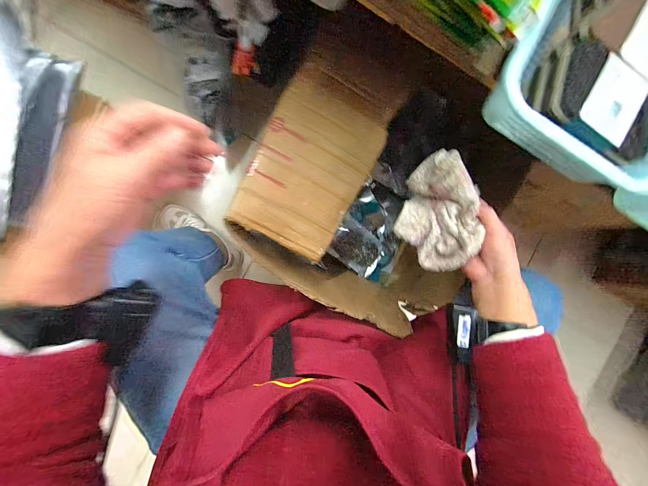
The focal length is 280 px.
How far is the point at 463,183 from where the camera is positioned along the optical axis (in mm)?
357

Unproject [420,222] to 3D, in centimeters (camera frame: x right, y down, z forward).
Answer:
(13.7, -2.9, 39.5)

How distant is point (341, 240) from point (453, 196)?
1.204 feet

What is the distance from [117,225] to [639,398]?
1.635m

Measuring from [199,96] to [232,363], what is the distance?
55.6 centimetres

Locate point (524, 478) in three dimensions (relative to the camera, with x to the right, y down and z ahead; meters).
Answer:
(0.215, 0.254, 0.299)

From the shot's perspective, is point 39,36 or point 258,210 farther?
point 39,36

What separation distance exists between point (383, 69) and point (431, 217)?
27.9 centimetres

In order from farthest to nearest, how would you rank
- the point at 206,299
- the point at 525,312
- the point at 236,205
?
1. the point at 236,205
2. the point at 206,299
3. the point at 525,312

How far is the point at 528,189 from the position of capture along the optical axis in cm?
90.3

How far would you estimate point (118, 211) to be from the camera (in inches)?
8.10

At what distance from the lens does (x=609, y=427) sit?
1143 mm

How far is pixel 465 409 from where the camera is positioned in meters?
0.347

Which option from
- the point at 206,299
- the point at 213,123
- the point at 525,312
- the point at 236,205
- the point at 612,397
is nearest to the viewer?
the point at 525,312

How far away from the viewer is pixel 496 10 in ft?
0.842

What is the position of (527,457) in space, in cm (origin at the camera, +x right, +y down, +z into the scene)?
(22.2, 23.4, 30.2)

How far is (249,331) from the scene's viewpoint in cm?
40.9

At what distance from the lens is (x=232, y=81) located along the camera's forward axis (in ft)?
2.083

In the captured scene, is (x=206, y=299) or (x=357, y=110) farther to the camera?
(x=357, y=110)

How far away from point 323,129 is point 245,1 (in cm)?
21.9

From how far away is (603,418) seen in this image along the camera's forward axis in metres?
1.154

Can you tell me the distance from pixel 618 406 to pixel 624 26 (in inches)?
55.77

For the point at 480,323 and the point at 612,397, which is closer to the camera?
the point at 480,323
